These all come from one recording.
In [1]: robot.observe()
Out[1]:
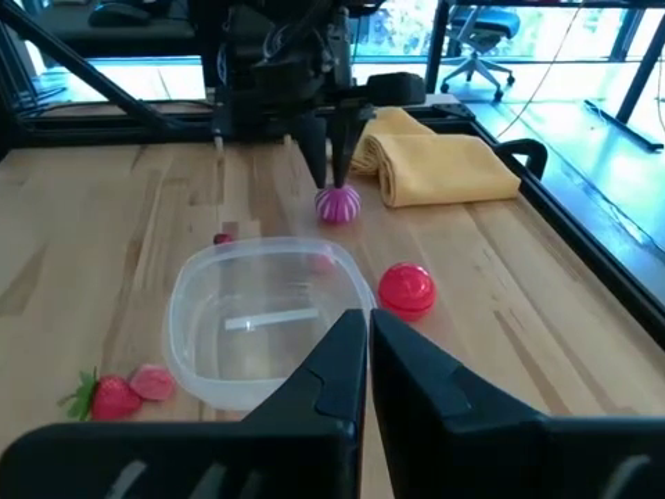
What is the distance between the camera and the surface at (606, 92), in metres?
about 3.576 metres
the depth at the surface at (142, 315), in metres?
about 0.424 metres
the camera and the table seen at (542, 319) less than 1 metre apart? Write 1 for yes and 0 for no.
1
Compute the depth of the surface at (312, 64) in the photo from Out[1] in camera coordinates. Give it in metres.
about 0.391 metres
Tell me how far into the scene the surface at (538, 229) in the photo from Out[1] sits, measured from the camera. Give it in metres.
about 0.567 metres
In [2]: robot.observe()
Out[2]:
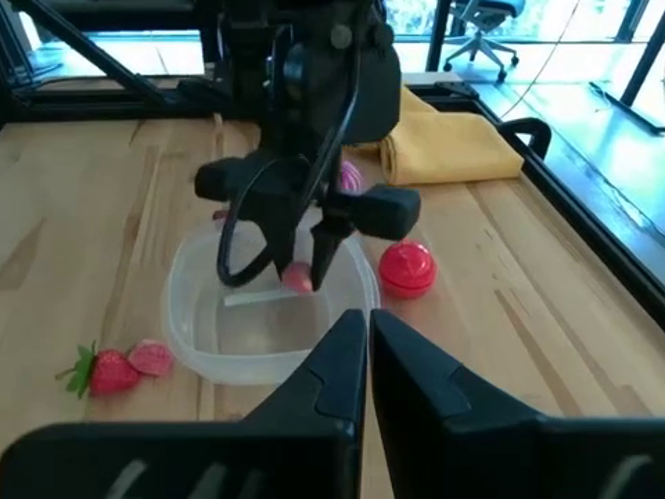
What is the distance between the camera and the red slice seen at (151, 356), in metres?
about 0.353 metres
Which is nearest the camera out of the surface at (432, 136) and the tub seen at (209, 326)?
the tub seen at (209, 326)
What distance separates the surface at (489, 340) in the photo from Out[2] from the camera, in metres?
about 0.400 metres
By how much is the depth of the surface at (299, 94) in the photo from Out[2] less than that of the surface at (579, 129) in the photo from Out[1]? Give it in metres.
2.938 metres
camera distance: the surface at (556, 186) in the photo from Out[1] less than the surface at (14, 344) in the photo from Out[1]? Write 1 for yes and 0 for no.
0
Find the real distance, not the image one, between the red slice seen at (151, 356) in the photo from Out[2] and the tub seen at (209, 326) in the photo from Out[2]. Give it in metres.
about 0.057 metres
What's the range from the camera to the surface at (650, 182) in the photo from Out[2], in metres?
about 2.483 metres
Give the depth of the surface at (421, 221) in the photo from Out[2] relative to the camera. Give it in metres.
about 0.529 metres
